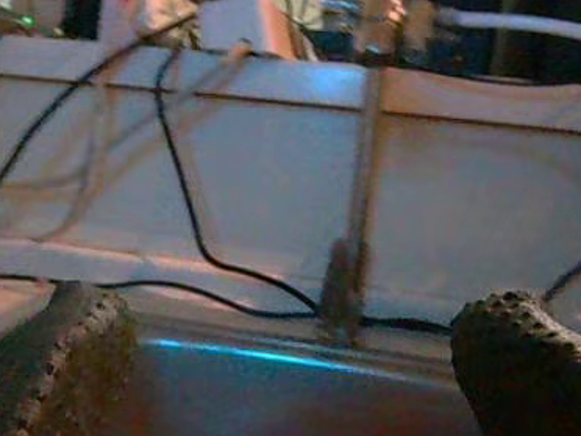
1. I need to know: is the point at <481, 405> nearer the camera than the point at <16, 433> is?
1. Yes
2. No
2.
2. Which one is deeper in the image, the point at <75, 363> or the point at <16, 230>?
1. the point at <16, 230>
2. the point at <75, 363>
1.
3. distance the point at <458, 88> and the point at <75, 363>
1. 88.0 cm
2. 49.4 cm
2.
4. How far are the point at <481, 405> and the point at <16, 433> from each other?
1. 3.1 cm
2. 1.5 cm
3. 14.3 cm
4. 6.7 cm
4.
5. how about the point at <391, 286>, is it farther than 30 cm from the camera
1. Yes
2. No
1.
